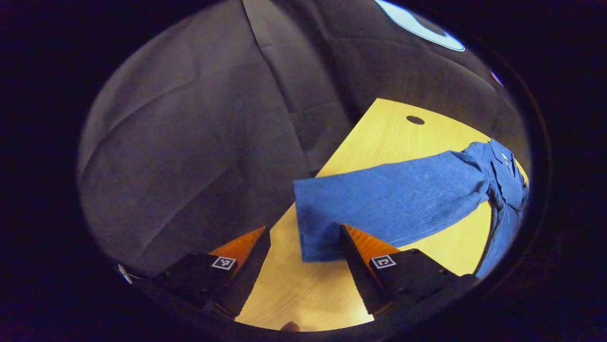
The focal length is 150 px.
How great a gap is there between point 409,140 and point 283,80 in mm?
498

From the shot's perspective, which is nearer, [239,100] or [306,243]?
[306,243]

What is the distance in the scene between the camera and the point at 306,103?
0.576 metres

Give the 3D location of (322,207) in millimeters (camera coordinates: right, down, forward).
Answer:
(24, 46, 183)

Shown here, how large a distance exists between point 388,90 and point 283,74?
0.398 m

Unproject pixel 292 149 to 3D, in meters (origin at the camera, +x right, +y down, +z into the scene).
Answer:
(-0.049, -0.128, 0.672)

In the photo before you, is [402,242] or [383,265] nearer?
[383,265]

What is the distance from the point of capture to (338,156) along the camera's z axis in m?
0.262

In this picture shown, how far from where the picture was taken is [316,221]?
17.1 centimetres

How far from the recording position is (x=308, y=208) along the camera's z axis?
7.32 inches

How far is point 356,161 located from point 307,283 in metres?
0.215

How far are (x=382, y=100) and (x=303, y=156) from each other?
46.0cm

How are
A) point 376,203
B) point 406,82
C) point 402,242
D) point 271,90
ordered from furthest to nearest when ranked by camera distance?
1. point 271,90
2. point 406,82
3. point 376,203
4. point 402,242

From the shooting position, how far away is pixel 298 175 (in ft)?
2.478

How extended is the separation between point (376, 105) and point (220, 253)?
1.816 feet

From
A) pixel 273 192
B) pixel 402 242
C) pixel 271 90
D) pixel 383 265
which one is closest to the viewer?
pixel 383 265

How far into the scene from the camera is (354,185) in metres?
0.196

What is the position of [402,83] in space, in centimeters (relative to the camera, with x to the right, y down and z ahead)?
(34.3, -35.6, 34.5)

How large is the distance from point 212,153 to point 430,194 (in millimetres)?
586

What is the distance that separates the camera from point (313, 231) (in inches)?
6.37

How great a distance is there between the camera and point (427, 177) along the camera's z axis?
0.571 feet

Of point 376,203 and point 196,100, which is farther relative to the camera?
point 196,100

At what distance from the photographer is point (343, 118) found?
2.170 feet
